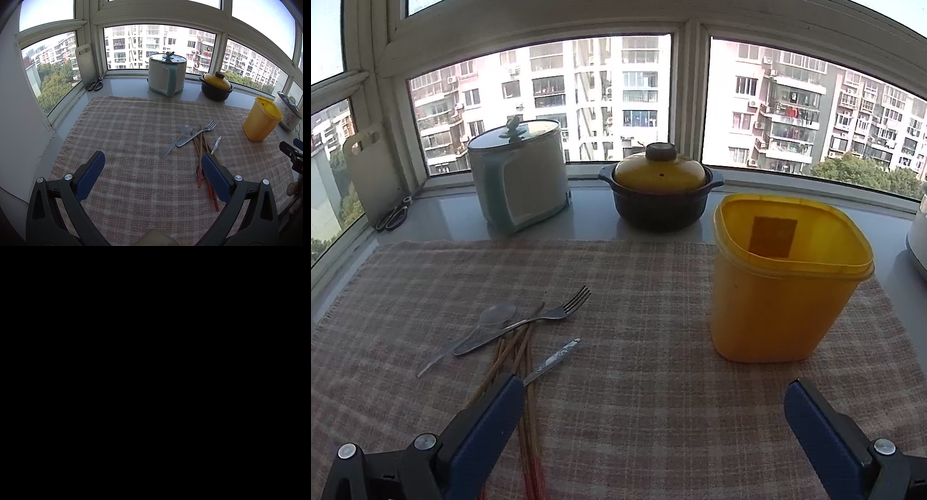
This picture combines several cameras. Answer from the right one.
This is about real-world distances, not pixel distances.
1. The spot at pixel (459, 127) to the spot at pixel (834, 266), how far? Round it.
around 0.79 meters
2. The spot at pixel (383, 247) to the spot at pixel (532, 349), how far? Round it.
around 0.47 meters
3. The spot at pixel (427, 194) to the spot at pixel (773, 496), how far? Round it.
around 0.90 meters
4. For this image, is the spot at pixel (383, 247) less than 0.82 meters away from the camera? (Y/N)
Y
5. What's nearer the camera in this picture, the spot at pixel (459, 127) or the spot at pixel (521, 333)?
the spot at pixel (521, 333)
